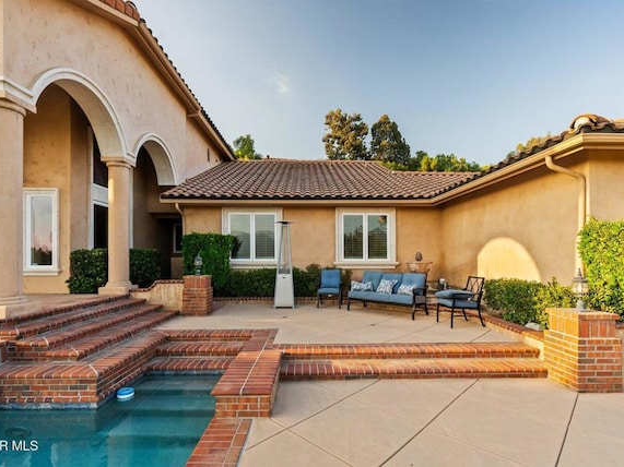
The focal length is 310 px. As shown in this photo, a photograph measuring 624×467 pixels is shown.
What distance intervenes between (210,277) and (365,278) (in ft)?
14.4

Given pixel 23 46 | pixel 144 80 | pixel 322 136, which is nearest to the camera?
pixel 23 46

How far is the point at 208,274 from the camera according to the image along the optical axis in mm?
9176

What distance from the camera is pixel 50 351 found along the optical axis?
15.1 ft

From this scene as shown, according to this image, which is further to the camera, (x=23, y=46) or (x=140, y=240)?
(x=140, y=240)

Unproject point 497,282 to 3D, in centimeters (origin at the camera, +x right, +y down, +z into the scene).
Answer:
(414, 108, 698)

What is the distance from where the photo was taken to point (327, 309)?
8786 mm

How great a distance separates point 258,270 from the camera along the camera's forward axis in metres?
9.87

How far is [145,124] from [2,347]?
22.3ft

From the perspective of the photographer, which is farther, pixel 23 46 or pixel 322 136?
pixel 322 136

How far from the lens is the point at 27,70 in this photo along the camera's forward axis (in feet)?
17.8

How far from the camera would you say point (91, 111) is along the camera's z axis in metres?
7.45

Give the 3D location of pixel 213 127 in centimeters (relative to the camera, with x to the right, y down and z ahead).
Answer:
(-455, -492, 1433)

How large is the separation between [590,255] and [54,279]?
11.9m

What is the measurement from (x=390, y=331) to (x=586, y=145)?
4435mm

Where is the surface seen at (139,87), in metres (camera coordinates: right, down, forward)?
(-4.93, -4.17, 8.84)

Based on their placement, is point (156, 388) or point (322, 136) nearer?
point (156, 388)

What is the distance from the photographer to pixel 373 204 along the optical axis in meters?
10.2

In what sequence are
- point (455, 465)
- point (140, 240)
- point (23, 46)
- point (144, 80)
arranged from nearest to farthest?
point (455, 465) < point (23, 46) < point (144, 80) < point (140, 240)

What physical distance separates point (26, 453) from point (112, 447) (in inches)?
33.7

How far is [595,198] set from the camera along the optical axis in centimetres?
499

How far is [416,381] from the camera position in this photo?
4510mm

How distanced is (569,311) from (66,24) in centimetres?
1036
